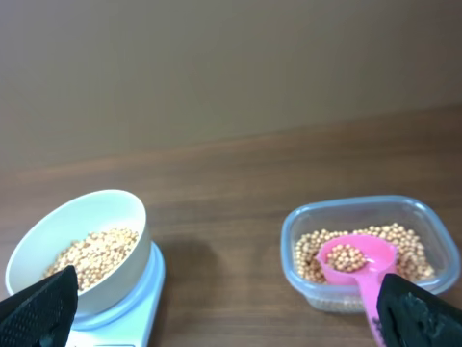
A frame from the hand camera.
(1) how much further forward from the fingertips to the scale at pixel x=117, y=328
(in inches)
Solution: ~6.9in
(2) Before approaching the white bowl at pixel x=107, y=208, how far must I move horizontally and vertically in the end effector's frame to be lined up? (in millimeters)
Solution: 172mm to the left and 155mm down
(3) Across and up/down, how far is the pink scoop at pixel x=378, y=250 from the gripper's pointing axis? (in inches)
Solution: 6.2in to the right and 5.5in down
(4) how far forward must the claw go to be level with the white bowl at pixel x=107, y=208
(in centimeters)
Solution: ~30.2cm
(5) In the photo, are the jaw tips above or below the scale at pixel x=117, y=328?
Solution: above
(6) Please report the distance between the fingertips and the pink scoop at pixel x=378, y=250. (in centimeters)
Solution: ~28.9cm
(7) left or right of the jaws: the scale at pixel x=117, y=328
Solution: left
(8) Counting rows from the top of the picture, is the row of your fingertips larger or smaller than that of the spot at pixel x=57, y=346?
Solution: smaller
